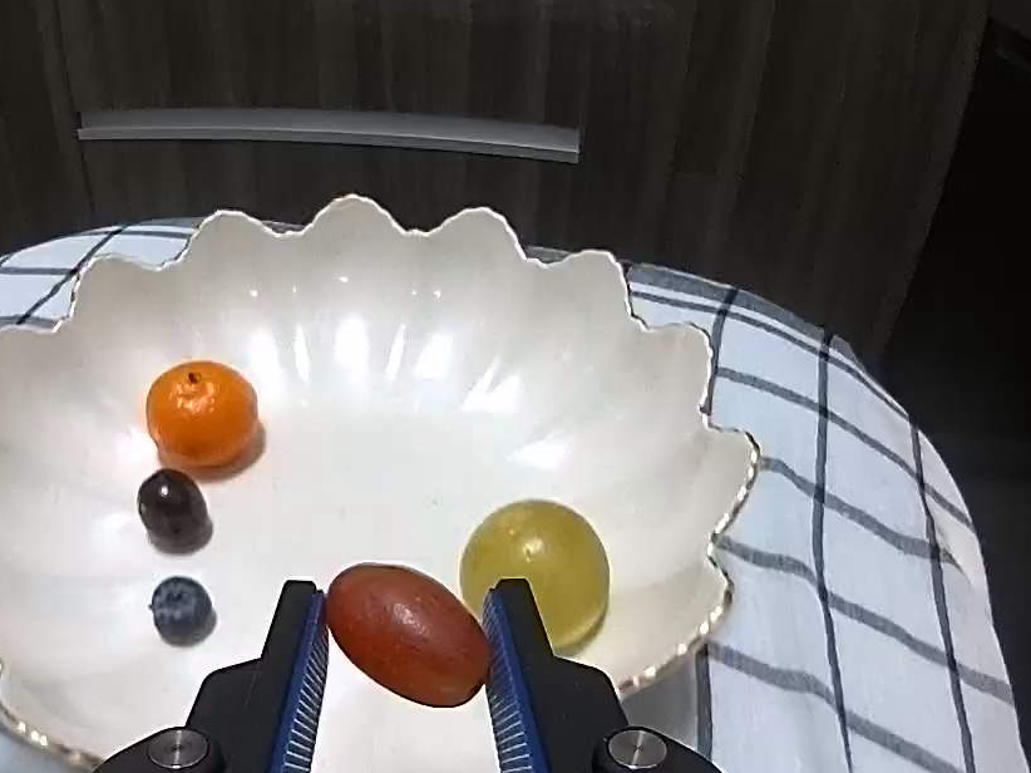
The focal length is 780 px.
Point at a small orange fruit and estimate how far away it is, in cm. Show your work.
Position in the image: (201, 404)
Edges: (146, 415), (257, 415)
Size in pixels = 257 - 146 = 111 px
Actual size ≈ 4.5 cm
Depth = focal length * actual size / size in pixels = 780 * 4.5 / 111 = 31.6 cm
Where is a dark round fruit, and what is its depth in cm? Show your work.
Position in the image: (173, 506)
Edges: (157, 470), (188, 549)
Size in pixels = sqrt((188 - 157)^2 + (549 - 470)^2) = 85 px
Actual size ≈ 3.1 cm
Depth = focal length * actual size / size in pixels = 780 * 3.1 / 85 = 28.4 cm
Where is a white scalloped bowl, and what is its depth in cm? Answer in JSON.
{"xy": [438, 375], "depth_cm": 34.6}
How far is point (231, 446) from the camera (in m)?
0.300
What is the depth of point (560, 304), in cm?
32.6
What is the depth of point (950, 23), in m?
0.568
